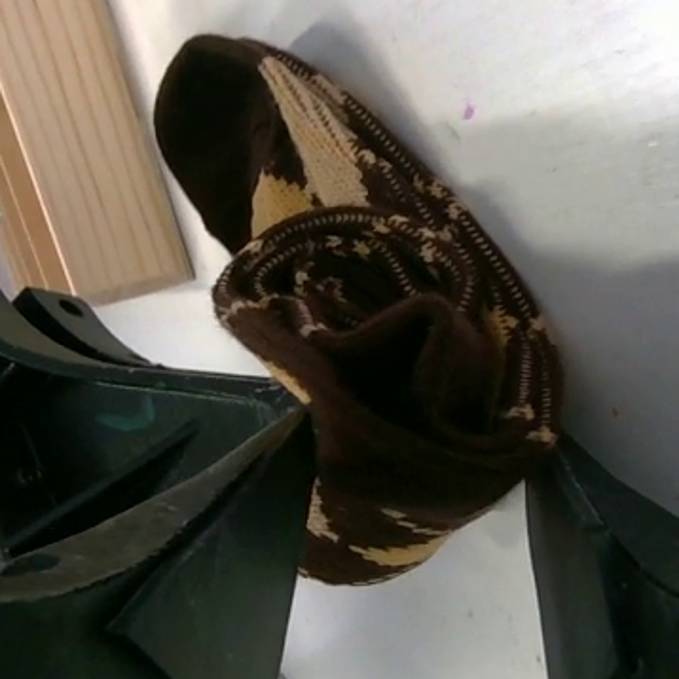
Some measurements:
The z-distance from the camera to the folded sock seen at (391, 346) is 12 cm.
